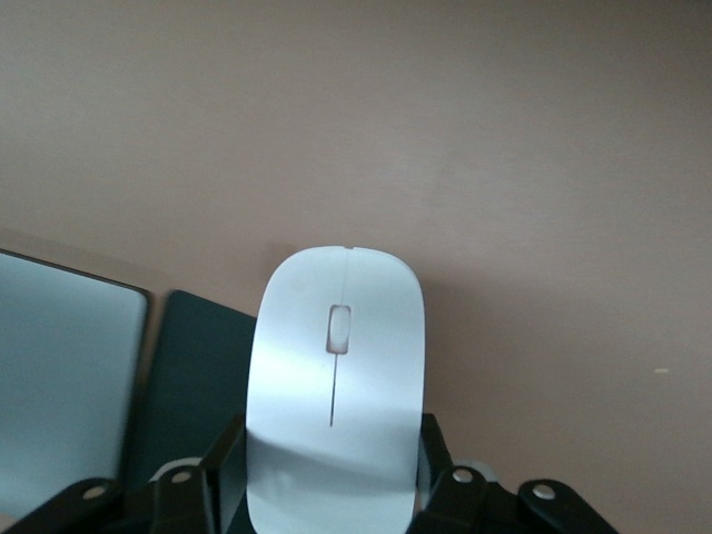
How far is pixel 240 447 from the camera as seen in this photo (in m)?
0.142

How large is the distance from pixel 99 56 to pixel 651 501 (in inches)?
19.72

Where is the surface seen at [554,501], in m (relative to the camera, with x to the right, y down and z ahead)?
(0.046, 0.054, 0.100)

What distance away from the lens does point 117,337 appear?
32.3 cm

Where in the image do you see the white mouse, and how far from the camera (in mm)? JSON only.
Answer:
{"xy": [335, 389], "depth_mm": 140}

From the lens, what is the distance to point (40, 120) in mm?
330

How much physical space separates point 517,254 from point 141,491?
0.810 feet

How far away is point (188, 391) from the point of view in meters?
0.329

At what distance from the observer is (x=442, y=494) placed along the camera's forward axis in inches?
4.15

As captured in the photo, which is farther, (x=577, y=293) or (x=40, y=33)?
(x=40, y=33)

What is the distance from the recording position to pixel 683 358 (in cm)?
27.5

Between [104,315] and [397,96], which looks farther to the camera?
[104,315]

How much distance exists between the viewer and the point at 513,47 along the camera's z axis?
0.899 feet

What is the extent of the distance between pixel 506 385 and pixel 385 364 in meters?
0.186

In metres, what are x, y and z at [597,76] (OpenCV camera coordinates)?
(0.150, -0.123, 0.268)

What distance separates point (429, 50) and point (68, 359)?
350 mm

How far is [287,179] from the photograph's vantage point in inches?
11.98
